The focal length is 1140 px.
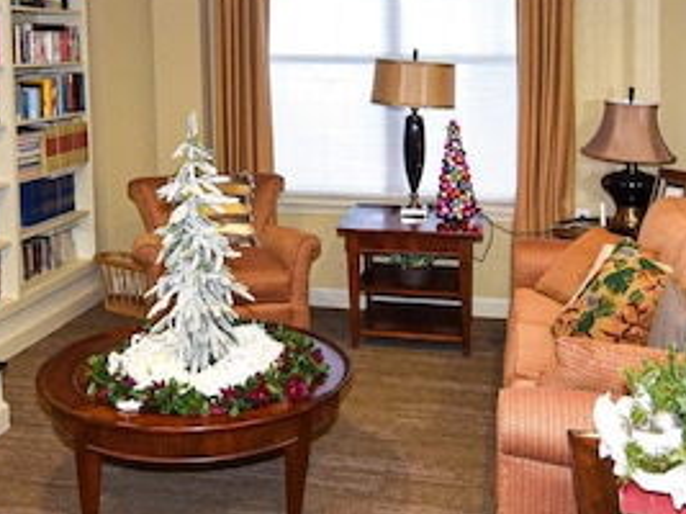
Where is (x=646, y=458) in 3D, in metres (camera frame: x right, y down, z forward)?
(0.54, 0.36, 2.09)

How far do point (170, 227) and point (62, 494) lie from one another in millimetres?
1031

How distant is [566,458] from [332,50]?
404cm

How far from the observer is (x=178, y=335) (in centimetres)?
348

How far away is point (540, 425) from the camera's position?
272cm

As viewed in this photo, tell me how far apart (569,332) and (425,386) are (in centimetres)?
171

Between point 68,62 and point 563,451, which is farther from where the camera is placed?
point 68,62

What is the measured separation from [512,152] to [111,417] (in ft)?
11.6

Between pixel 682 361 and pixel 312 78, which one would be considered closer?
pixel 682 361

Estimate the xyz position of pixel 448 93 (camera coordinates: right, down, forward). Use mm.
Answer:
(523, -819, 5715)

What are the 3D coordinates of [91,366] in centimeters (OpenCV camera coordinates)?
(-80, 35, 358)

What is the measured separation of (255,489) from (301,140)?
3.00 meters

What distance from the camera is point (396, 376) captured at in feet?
17.0

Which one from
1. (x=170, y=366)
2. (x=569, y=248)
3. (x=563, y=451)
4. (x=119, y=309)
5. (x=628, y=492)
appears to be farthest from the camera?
(x=119, y=309)

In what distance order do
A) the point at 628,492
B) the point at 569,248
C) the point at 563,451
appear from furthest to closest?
the point at 569,248, the point at 563,451, the point at 628,492

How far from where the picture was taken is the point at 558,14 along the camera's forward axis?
596 cm

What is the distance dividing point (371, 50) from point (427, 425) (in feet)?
8.40

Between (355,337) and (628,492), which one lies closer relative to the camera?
(628,492)

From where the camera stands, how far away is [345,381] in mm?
3563

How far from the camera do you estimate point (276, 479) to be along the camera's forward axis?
3981 millimetres

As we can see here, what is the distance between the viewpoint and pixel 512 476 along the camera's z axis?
279 cm

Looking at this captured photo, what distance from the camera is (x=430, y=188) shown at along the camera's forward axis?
636cm

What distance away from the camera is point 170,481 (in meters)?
3.93
